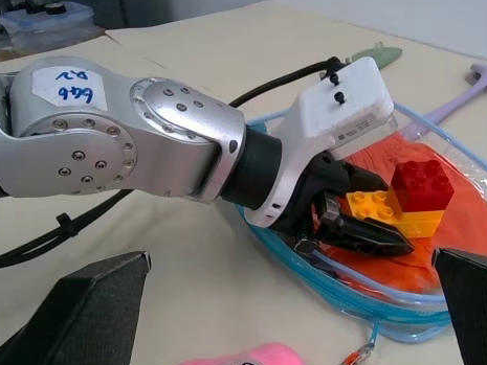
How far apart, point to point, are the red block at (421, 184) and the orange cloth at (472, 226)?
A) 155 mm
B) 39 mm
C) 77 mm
C) 77 mm
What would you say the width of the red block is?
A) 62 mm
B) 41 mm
B) 41 mm
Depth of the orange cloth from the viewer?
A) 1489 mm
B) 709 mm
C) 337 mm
C) 337 mm
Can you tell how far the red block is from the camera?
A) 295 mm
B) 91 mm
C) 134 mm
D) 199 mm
A) 295 mm
